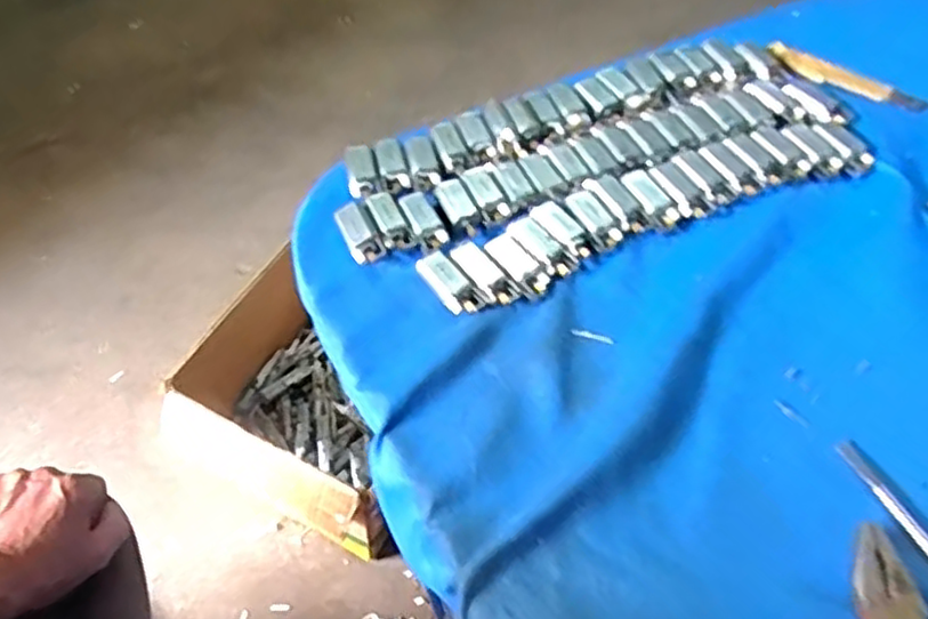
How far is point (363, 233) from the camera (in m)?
0.485
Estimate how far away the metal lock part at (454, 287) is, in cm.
46.5
